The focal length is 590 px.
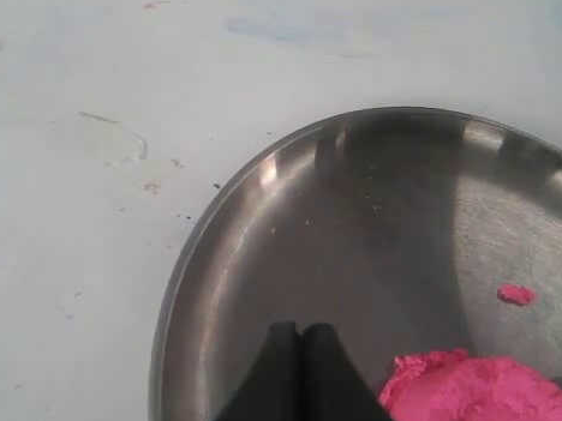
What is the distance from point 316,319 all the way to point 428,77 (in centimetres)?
16.2

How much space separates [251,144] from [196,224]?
6.0 cm

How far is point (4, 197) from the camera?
0.727 feet

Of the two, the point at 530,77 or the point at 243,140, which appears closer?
the point at 243,140

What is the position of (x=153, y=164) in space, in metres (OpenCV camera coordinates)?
(-0.053, -0.019, 0.245)

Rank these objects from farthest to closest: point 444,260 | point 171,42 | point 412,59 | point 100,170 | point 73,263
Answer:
point 412,59 > point 171,42 > point 444,260 > point 100,170 > point 73,263

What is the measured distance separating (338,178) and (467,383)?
0.335ft

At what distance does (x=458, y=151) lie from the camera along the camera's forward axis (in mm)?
285

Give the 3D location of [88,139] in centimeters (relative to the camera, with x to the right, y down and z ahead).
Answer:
(-7.8, -2.9, 24.3)

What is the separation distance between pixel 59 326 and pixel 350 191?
0.130m

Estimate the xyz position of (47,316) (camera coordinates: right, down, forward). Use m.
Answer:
(-0.079, 0.036, 0.204)

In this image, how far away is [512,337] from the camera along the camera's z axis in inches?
9.72

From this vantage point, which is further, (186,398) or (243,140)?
(243,140)

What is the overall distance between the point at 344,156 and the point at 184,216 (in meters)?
0.077

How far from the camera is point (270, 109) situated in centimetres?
27.8

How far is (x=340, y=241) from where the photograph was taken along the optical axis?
247mm

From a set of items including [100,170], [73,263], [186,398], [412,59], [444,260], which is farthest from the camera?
[412,59]

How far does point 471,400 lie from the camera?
19.7 cm

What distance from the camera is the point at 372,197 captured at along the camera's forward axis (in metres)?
0.264

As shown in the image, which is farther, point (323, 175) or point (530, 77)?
point (530, 77)

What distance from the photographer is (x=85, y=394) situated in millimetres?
194

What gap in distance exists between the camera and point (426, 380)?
0.684 ft

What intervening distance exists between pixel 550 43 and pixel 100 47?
0.883 ft
